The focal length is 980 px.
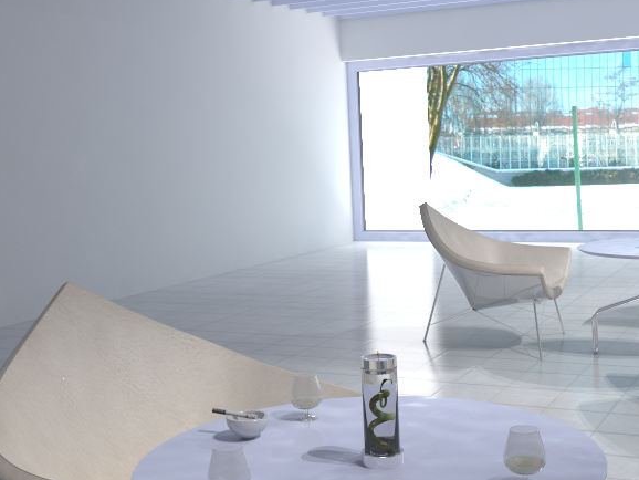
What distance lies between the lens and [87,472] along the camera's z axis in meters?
2.38

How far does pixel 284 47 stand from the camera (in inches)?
379

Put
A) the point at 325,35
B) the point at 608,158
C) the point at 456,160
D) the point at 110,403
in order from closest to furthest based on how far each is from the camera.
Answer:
the point at 110,403
the point at 325,35
the point at 608,158
the point at 456,160

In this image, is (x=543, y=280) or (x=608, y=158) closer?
(x=543, y=280)

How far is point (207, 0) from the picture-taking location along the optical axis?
845 centimetres

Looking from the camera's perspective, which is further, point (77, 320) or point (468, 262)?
point (468, 262)

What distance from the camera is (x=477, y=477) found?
1.62 metres

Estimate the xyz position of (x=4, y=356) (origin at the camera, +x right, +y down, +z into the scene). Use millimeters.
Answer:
(-1731, 639, 5504)

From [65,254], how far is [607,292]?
149 inches

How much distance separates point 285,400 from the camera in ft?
8.49

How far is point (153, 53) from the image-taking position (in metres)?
7.80

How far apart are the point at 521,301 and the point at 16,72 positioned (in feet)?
12.2

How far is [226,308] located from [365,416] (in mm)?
5154

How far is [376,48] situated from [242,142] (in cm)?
232

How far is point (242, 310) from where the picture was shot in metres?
6.67

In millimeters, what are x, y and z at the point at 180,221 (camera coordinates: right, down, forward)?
(-1147, -154, 8160)

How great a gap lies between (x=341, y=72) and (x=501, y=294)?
6264mm

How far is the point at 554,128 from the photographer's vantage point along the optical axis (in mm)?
11448

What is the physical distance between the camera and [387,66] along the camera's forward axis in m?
10.6

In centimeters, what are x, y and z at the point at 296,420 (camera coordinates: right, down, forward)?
(-5, 37, 201)

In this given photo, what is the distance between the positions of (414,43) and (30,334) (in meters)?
8.33

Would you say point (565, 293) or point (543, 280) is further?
point (565, 293)

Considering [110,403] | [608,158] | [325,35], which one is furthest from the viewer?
[608,158]
